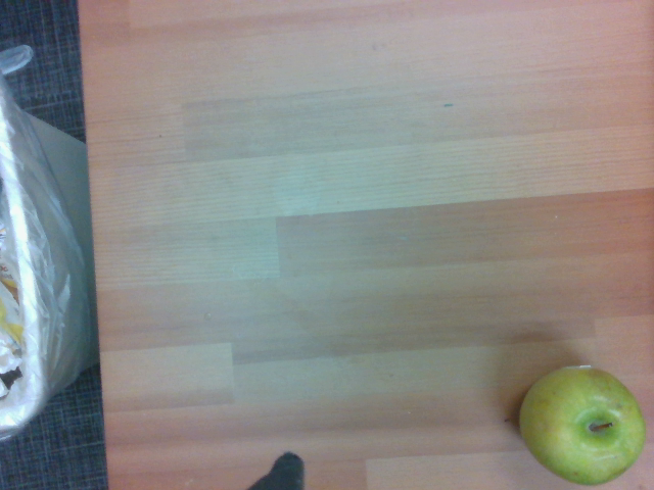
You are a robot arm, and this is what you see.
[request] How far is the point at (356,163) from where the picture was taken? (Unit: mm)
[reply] 445 mm
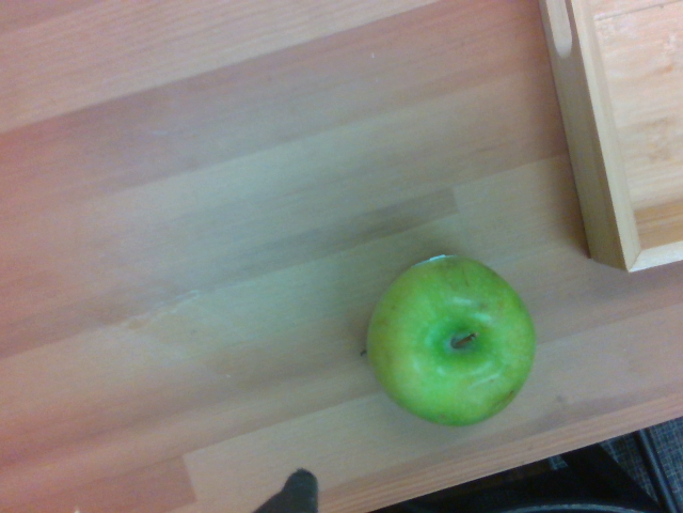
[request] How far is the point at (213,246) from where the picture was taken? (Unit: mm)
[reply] 316 mm
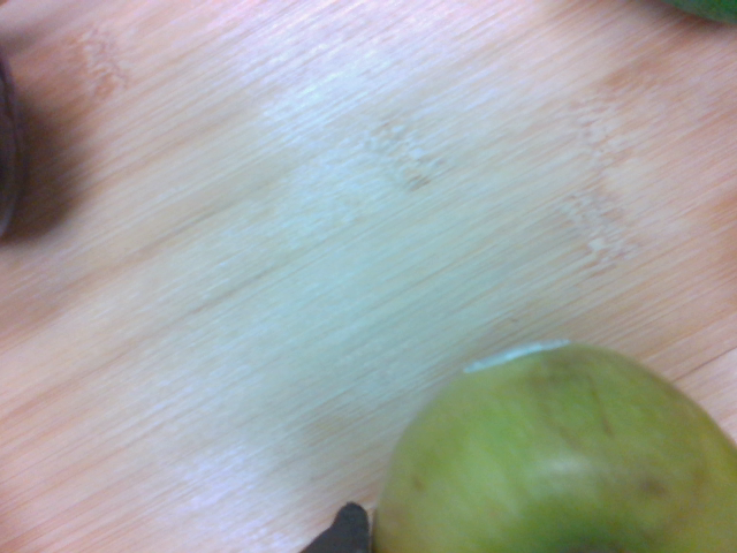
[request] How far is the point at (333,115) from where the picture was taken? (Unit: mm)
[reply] 170 mm
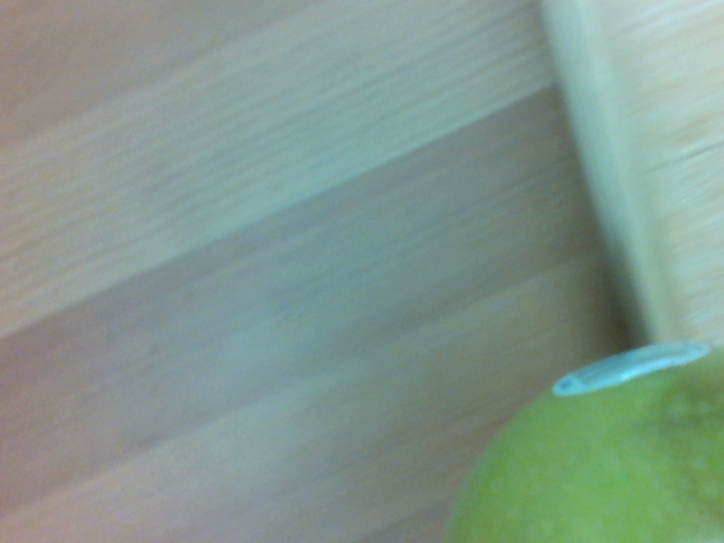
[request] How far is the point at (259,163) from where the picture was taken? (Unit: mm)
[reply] 253 mm
